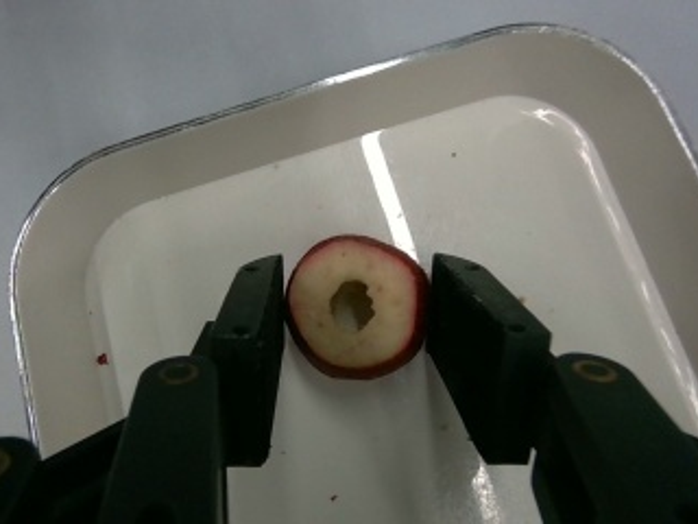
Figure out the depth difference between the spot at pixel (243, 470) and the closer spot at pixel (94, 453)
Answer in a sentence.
It's 4.7 centimetres farther away.
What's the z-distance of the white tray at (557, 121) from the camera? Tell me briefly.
Somewhere near 12.4 centimetres.
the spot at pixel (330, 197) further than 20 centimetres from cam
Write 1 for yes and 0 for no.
0
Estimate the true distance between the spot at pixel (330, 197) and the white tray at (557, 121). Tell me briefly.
6.1 centimetres or so.
